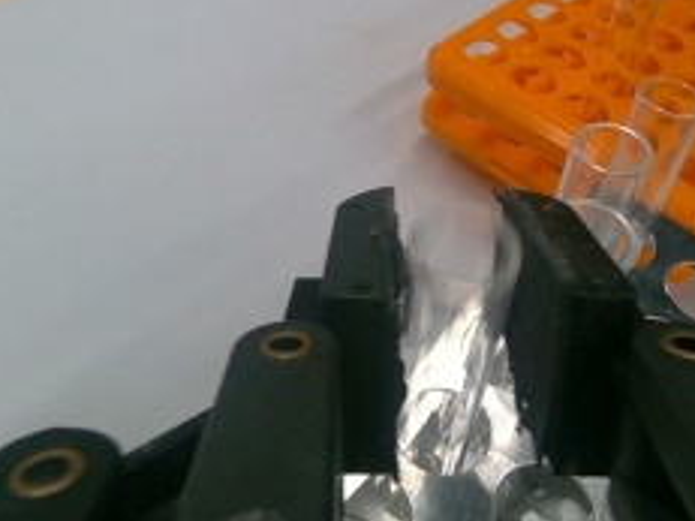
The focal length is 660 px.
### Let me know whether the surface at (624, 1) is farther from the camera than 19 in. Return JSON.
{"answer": false}

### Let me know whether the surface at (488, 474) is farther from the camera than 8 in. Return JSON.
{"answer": false}

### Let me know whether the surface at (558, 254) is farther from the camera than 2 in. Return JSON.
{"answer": true}

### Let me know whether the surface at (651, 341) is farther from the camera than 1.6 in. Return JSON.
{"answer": true}

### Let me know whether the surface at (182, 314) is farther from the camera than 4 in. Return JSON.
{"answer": true}

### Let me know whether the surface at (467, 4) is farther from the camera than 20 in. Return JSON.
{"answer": false}

